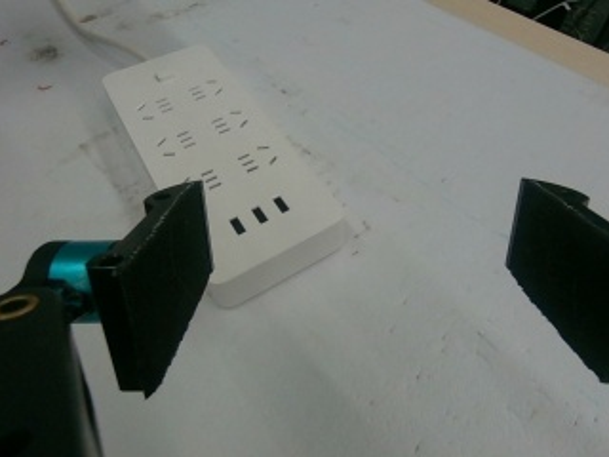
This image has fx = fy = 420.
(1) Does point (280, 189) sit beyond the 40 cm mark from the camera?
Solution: no
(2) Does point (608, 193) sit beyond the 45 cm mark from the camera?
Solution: no
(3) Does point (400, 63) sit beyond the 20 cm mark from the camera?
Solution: yes
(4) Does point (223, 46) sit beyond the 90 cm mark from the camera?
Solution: no
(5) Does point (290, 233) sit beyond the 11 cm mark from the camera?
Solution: yes
